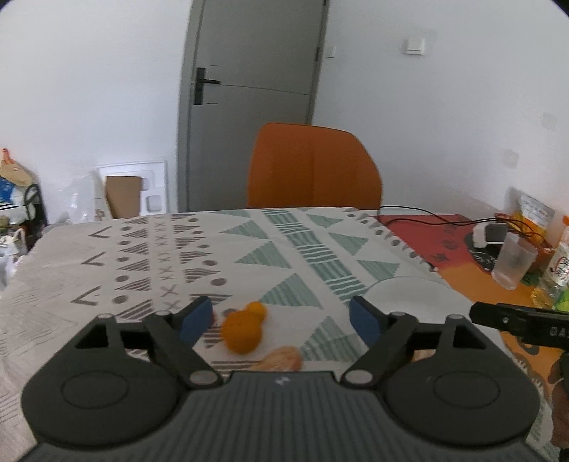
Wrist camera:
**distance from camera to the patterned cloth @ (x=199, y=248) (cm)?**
around 38.8 centimeters

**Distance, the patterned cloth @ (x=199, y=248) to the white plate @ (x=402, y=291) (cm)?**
around 29.5 centimeters

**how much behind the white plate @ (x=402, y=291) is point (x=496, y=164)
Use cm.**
around 32.0 centimeters

